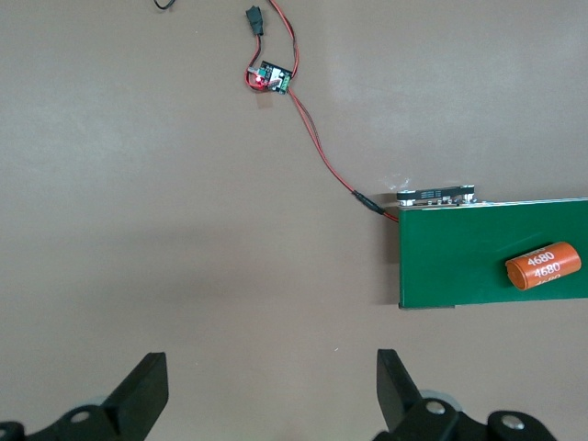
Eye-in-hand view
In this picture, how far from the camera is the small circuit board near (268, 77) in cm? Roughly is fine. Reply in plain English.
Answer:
About 54 centimeters.
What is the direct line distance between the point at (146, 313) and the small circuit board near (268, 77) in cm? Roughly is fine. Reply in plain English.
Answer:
That's roughly 45 centimeters.
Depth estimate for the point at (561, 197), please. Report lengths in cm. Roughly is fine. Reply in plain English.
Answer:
Estimated at 57 centimeters.
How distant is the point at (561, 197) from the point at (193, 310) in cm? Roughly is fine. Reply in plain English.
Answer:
I get 64 centimeters.
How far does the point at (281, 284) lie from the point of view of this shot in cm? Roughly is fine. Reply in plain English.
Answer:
It's roughly 61 centimeters from the lens.
